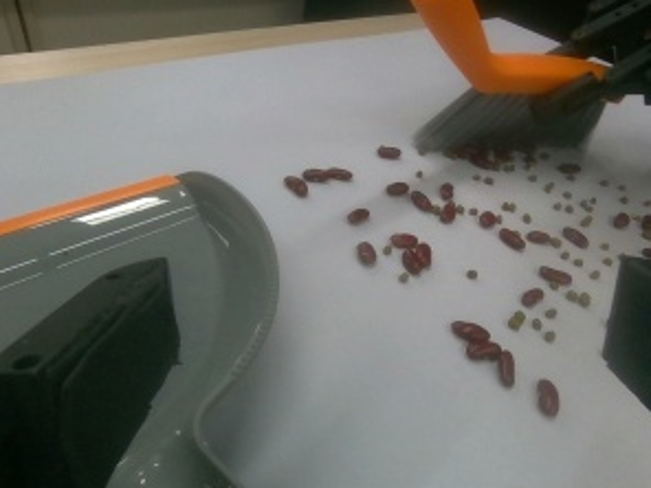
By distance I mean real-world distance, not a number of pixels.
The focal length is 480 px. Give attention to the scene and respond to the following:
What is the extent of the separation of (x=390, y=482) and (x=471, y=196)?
0.186 metres

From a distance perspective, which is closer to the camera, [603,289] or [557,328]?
[557,328]

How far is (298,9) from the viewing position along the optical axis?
67.12 inches

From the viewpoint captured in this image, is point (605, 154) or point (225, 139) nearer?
point (225, 139)

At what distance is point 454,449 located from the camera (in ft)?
0.545

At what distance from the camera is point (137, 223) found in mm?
227

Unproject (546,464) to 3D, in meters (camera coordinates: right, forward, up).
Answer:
(0.079, 0.166, -0.079)

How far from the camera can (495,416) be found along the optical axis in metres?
0.177

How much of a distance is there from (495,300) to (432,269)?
0.110 feet

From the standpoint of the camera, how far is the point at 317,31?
549mm

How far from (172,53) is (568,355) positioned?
404 millimetres

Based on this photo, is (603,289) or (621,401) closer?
(621,401)

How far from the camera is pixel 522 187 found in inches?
12.12

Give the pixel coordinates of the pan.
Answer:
[42, 269]

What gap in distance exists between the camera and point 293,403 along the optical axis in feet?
0.565

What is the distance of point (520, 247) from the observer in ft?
0.839

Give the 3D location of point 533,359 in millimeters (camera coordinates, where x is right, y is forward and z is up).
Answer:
(89, 201, -50)

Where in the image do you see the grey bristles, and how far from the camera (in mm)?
(504, 115), 327 mm

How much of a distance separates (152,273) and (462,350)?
15.0 centimetres
